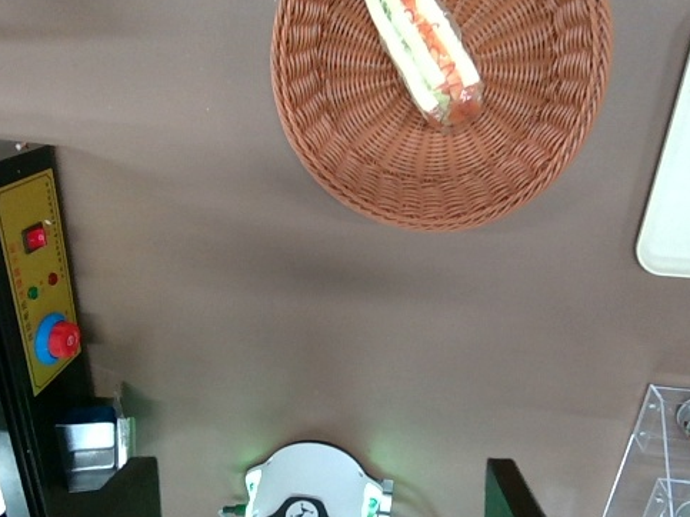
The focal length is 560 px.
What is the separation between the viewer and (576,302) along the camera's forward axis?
61.3 cm

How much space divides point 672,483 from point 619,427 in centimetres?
10.1

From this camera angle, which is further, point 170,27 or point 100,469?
point 100,469

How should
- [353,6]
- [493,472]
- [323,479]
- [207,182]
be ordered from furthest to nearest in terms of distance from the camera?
[323,479], [207,182], [353,6], [493,472]

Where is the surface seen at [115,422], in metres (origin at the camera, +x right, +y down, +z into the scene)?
(-0.280, 0.200, 0.676)

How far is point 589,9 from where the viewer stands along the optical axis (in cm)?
45.7

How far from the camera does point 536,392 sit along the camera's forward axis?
66.3 centimetres

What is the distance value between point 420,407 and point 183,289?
12.84 inches

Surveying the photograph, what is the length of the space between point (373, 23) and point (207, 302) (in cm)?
36.1

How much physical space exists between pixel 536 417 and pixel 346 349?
0.26 metres

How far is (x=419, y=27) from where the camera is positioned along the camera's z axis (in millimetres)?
447

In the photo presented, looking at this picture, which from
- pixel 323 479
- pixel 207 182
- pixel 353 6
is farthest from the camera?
pixel 323 479

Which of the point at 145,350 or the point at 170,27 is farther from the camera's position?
the point at 145,350

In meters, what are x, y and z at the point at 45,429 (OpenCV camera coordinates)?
(-0.345, 0.197, 0.639)

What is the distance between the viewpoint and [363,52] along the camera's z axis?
53.3 cm

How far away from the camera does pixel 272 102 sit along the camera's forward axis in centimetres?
57.0

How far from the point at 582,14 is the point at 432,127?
6.31 inches

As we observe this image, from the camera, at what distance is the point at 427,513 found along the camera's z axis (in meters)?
0.76

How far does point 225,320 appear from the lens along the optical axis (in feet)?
2.21

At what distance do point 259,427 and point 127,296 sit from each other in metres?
0.24

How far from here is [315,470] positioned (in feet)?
2.24

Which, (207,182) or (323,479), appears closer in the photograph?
(207,182)

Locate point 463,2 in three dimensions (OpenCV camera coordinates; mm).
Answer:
(107, -229, 503)
